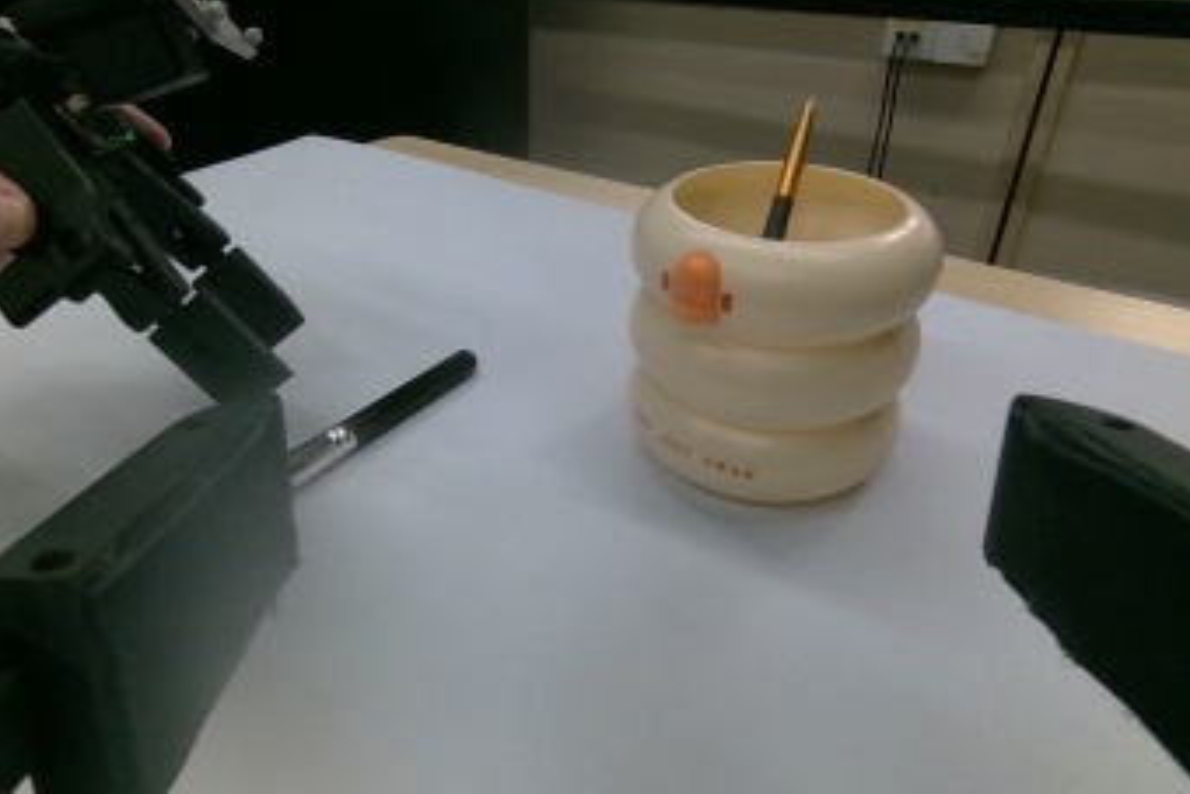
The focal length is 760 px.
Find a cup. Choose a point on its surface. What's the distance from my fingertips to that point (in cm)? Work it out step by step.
Where the fingertips would meet: at (629, 416), depth: about 11.2 cm
Cup: at (775, 320), depth: about 22.5 cm
Ahead = object depth - fingertip depth = 22.5 - 11.2 = 11.3 cm
Right of the fingertips: about 5.2 cm
Down from the fingertips: about -2.2 cm
Distance = sqrt(ahead^2 + right^2 + down^2) = sqrt(11.3^2 + 5.2^2 + (-2.2)^2) = 12.6 cm
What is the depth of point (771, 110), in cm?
148.5
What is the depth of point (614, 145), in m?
1.72
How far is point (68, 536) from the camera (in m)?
0.06
